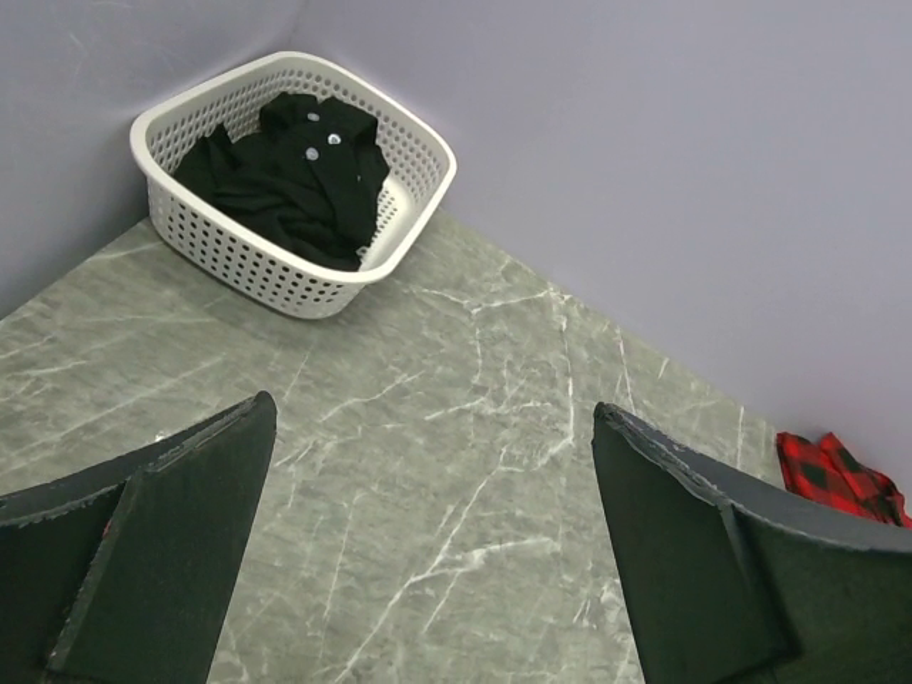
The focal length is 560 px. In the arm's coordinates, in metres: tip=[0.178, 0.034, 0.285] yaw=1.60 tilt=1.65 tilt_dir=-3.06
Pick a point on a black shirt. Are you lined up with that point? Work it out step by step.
Black shirt: pixel (292, 178)
Going straight down, the gripper lands at: (205, 666)
Offset right in the picture ≈ -0.063 m (measured in the arm's xy plane; from this camera angle, the point appears right of the landing spot)
Offset up in the picture ≈ 0.384 m
Picture right, in the arm's axes = (cos(yaw), sin(yaw)) = (cos(1.60), sin(1.60)) = (-0.029, 1.000)
Picture up, in the arm's axes = (-sin(yaw), cos(yaw)) = (-1.000, -0.029)
Move = offset right × picture right + offset up × picture up = -0.063 × (-0.029, 1.000) + 0.384 × (-1.000, -0.029) = (-0.382, -0.074) m
Target = tip + move = (0.178, 0.034) + (-0.382, -0.074) = (-0.204, -0.040) m
Distance to move = √((-0.382)² + (-0.074)²) = 0.389 m
Lined up (within 0.02 m)? 0.389 ≥ 0.02, so no
